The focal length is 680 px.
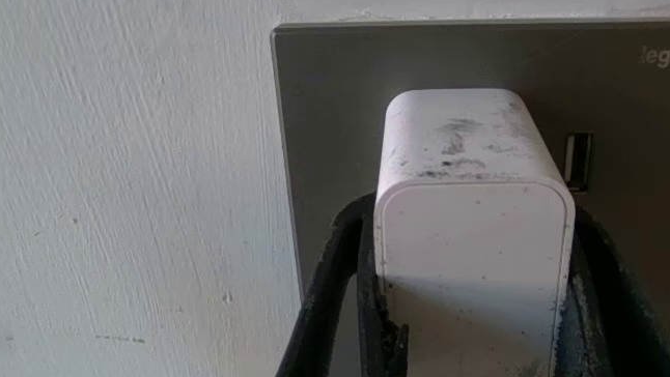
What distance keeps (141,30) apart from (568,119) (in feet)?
0.29

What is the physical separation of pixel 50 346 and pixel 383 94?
10.9cm

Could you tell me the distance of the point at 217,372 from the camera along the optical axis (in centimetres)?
17.6

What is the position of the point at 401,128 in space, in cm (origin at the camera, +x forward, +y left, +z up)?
(12.0, -1.2, 1.0)

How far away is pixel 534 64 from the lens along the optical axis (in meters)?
0.13

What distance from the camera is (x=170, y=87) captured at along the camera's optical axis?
0.15 meters

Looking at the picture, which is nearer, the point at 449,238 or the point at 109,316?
the point at 449,238

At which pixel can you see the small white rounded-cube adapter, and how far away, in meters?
[472, 268], 0.104 meters

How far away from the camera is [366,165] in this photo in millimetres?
141

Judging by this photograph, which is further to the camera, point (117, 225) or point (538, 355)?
point (117, 225)

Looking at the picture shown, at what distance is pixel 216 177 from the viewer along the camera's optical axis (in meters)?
0.16

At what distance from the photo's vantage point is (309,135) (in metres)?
0.14

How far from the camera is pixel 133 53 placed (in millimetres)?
149

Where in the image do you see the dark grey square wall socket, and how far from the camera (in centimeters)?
(634, 123), 13.3 centimeters

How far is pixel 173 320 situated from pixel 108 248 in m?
0.02

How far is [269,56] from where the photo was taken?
0.14 m

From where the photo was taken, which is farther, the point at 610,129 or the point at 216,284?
the point at 216,284

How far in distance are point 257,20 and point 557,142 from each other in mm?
66

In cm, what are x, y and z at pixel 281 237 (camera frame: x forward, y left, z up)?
(15.9, 1.2, -1.2)
